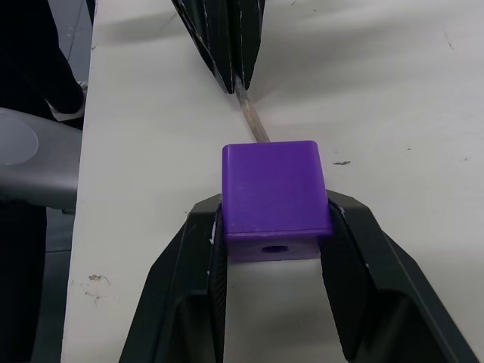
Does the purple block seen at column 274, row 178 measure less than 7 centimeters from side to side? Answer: Yep
